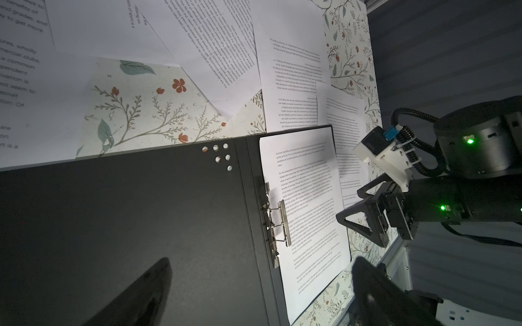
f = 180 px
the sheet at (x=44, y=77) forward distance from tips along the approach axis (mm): 114
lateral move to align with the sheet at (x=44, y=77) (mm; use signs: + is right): -186
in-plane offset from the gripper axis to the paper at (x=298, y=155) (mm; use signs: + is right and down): 73, 55
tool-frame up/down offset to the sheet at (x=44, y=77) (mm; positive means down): -79
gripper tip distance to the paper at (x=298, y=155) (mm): 268
